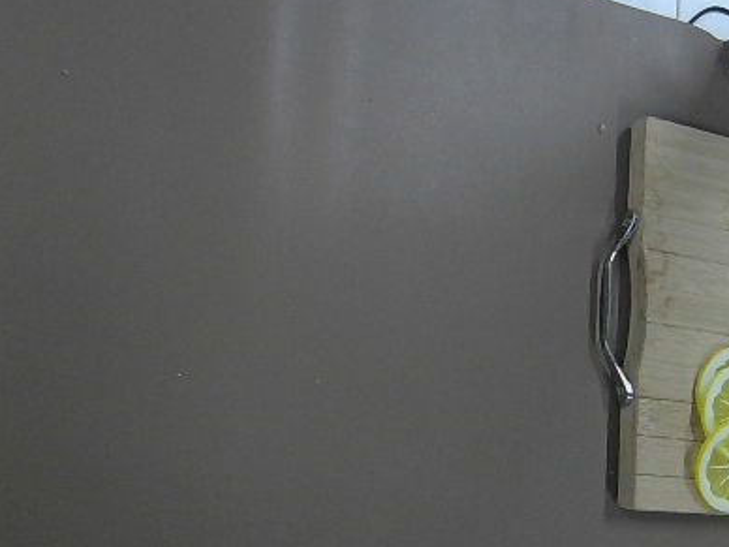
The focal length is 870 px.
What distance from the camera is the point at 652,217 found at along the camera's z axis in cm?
52.7

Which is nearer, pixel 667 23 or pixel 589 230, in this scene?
pixel 589 230

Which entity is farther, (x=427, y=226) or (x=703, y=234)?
(x=703, y=234)

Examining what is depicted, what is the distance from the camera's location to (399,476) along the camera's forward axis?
0.46 metres

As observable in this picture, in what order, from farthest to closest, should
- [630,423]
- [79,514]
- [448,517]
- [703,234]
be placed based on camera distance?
1. [703,234]
2. [630,423]
3. [448,517]
4. [79,514]

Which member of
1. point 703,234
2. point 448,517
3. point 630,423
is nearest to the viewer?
point 448,517

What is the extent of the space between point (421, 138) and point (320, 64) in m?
0.07

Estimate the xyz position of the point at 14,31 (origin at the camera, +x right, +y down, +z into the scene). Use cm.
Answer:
(-16.6, -11.5, 42.4)

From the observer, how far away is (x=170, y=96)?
447 millimetres

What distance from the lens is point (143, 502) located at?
1.366ft

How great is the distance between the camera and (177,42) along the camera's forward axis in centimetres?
45.2

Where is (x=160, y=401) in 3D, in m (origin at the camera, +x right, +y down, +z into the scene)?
(-0.098, 0.062, 0.425)

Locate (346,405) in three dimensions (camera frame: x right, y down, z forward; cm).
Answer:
(-0.9, 6.9, 45.8)

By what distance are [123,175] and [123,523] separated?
0.17 meters

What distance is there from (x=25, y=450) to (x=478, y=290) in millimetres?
247

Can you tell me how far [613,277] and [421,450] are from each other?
16.3 cm

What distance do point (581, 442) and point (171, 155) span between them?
0.922 feet

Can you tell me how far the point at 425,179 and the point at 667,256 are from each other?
0.16 metres

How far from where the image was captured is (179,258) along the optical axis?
438mm

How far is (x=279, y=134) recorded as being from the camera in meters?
0.47

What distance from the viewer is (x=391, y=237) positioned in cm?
48.0

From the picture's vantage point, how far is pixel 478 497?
478mm

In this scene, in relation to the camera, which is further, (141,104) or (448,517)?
(448,517)
